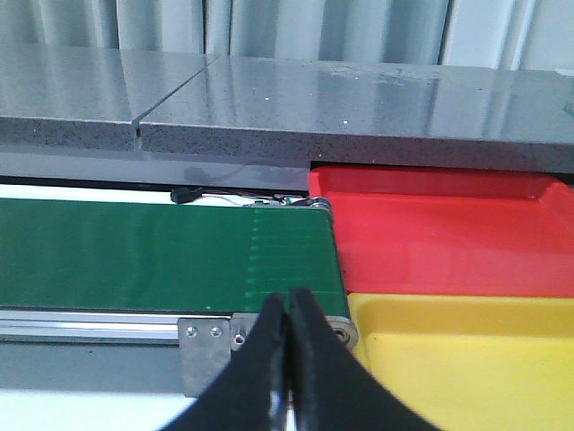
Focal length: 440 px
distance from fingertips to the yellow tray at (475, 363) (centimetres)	27.9
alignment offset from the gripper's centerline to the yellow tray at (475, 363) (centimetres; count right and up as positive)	(14.2, -16.1)
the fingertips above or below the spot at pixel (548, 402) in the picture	above
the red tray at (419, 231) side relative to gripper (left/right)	right
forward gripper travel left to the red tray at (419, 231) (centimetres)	37.0
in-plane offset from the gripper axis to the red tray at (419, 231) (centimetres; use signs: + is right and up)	(15.0, -13.6)
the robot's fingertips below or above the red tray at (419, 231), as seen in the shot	below
